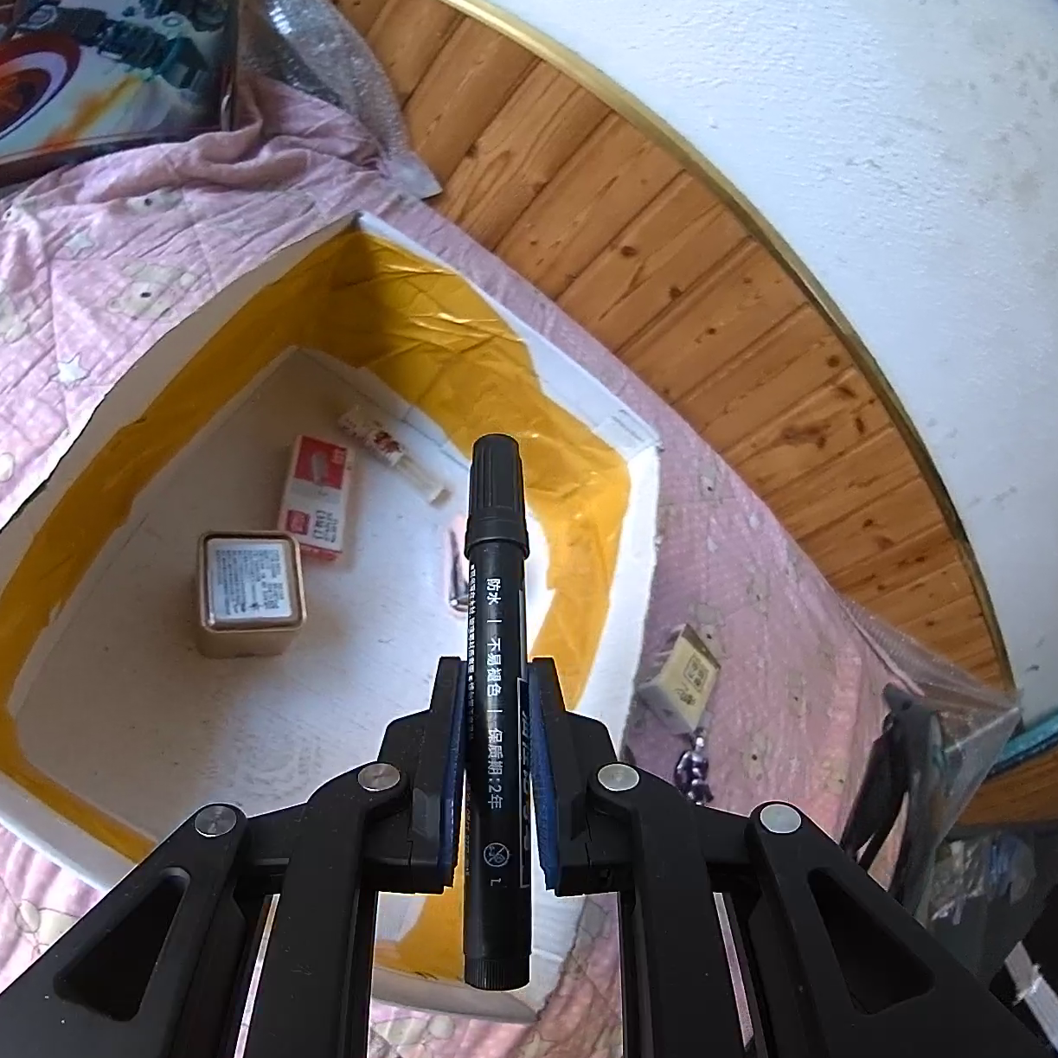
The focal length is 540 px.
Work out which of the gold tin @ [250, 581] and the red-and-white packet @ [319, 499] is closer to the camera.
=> The gold tin.
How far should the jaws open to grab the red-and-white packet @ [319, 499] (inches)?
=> 1.5 in.
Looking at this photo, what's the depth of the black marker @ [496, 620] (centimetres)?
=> 11.9 cm.
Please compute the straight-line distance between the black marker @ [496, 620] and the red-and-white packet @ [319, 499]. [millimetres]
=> 195 mm.
